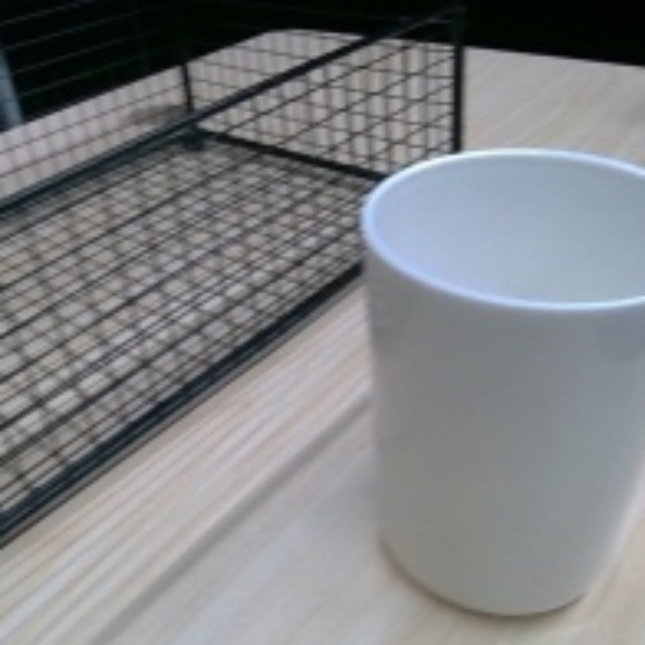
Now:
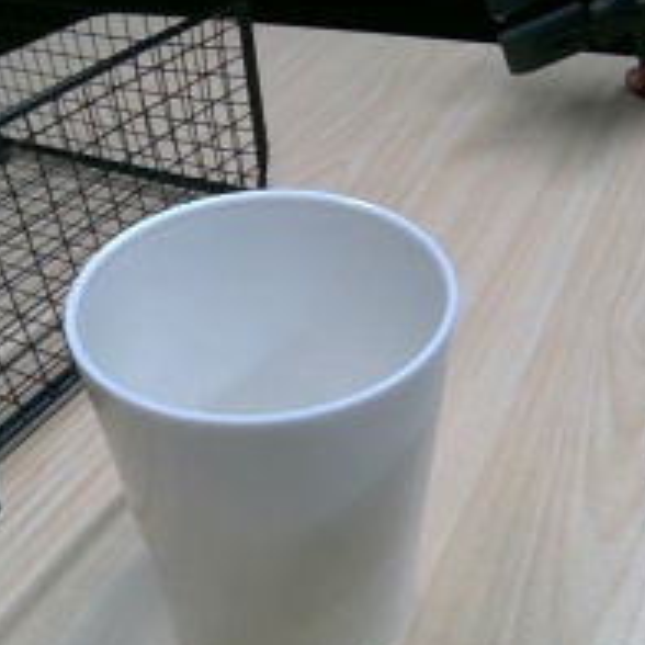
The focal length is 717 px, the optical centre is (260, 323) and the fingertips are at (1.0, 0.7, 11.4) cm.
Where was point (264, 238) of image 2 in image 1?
[508, 194]
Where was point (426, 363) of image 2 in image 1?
out of view
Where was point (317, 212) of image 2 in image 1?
[565, 169]
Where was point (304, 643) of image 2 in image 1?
[507, 566]
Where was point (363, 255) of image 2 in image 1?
[610, 211]
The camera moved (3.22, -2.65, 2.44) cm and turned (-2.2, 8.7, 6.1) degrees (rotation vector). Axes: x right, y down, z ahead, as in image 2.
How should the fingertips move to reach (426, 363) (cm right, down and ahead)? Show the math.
In image 1: out of view, so can't triangulate
Depth ≈ 11.4 cm
Right of the camera = (x - centre x) * depth / focal length = (426 - 260) * 11.4 / 717 = 2.6 cm
Down from the camera = (y - centre y) * depth / focal length = (363 - 323) * 11.4 / 717 = 0.6 cm
From the fingertips = (right, down, depth) - fingertips = (2.6, 0.6, 11.4) - (1.0, 0.7, 11.4) = (1.6, -0.1, 0.0) cm
Between the fingers? yes
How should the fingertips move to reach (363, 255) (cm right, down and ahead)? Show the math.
In image 1: (610, 211)
Lens distortion: small
With the camera's turn undone = (610, 211) rotated by (2.2, -8.7, -6.1) degrees = (472, 161)
Disparity in x = 472 - 363 = 109 px
Pixels from centre = 472 - 260 = 212 px
Depth = (focal length * move right - pixels from centre * move ahead) / disparity = (717 * 3.22 - 212 * 2.44) / 109 = (2308.74 - 517.28) / 109 = 1791.46 / 109 = 16.4 cm
Right of the camera = (x - centre x) * depth / focal length = (363 - 260) * 16.4 / 717 = 2.4 cm
Down from the camera = (y - centre y) * depth / focal length = (255 - 323) * 16.4 / 717 = -1.6 cm
From the fingertips = (right, down, depth) - fingertips = (2.4, -1.6, 16.4) - (1.0, 0.7, 11.4) = (1.4, -2.3, 5.0) cm
Between the fingers? no
